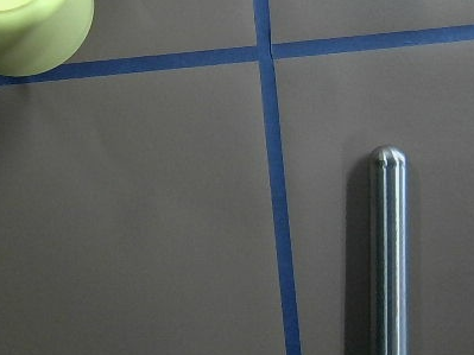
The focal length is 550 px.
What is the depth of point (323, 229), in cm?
36.2
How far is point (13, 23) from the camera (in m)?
0.198
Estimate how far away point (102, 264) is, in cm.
35.9
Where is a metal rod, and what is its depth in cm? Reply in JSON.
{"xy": [389, 162], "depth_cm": 34.3}
